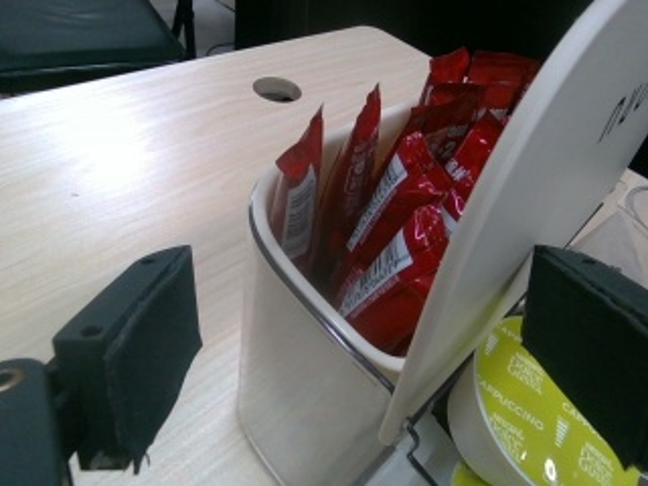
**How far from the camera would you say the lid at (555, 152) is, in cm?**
About 6.5 cm.

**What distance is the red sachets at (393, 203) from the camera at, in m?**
About 0.129 m.

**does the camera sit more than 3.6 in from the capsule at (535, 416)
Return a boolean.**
True

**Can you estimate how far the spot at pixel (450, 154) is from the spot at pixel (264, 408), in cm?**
approx 12.2 cm

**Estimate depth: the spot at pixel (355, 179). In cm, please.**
About 13.6 cm from the camera.

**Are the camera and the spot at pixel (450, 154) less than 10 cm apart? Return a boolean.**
False

